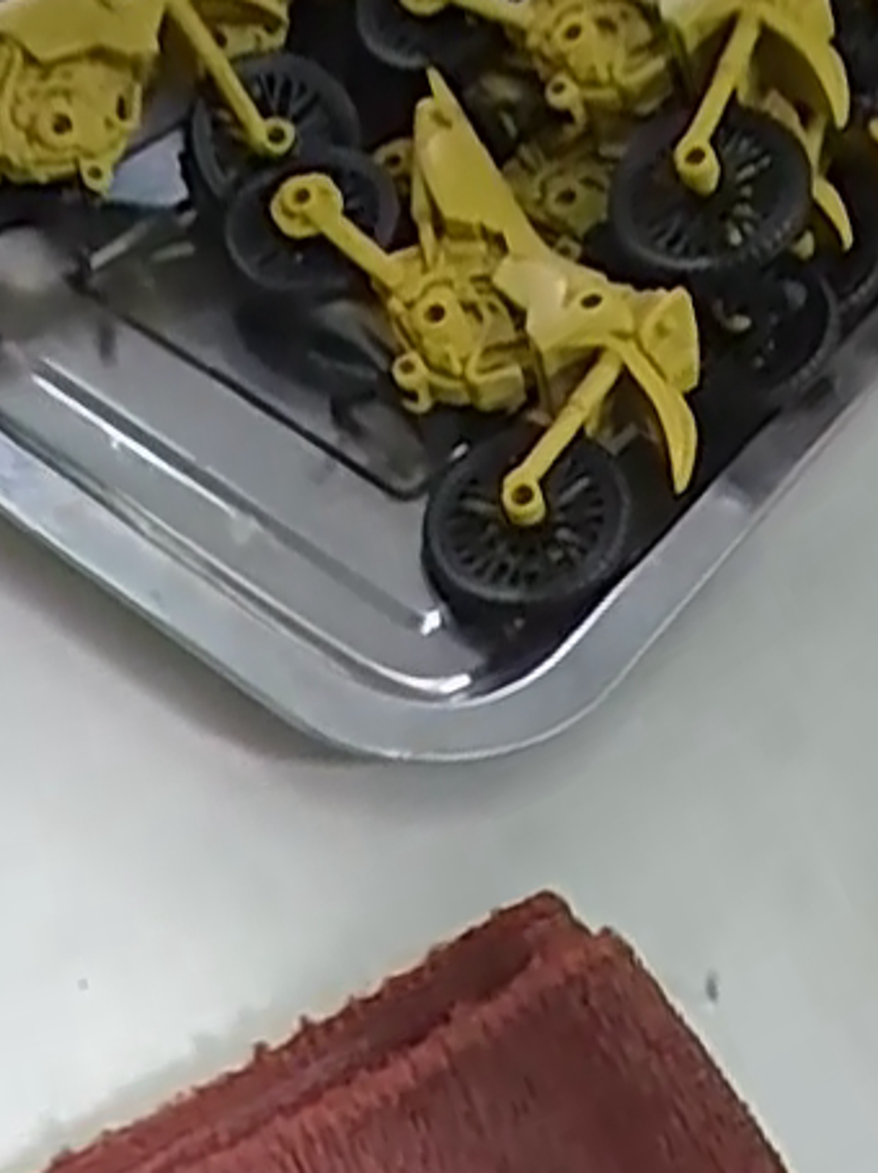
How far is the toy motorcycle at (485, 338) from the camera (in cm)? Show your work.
Edge pixels: (416, 106), (625, 550)
Physical size: about 9.4 cm
Apparent size = sqrt((625 - 416)^2 + (550 - 106)^2) = 491 px
Focal length: about 1520 px
Distance from the camera = focal length * physical size / apparent size = 1520 * 9.4 / 491 = 29.1 cm
